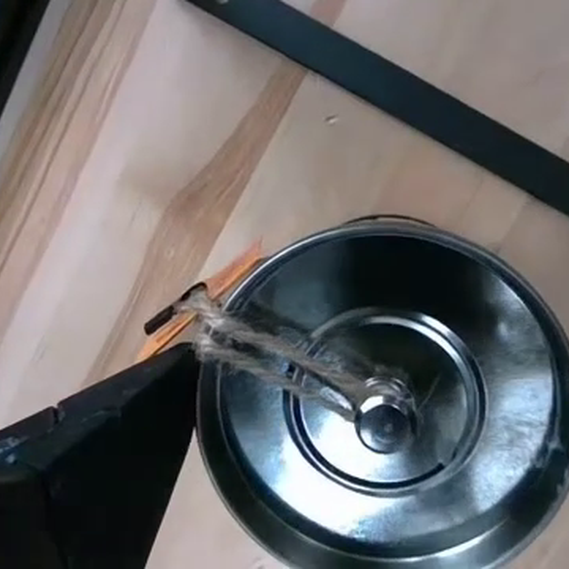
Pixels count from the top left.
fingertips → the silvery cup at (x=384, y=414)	17mm.
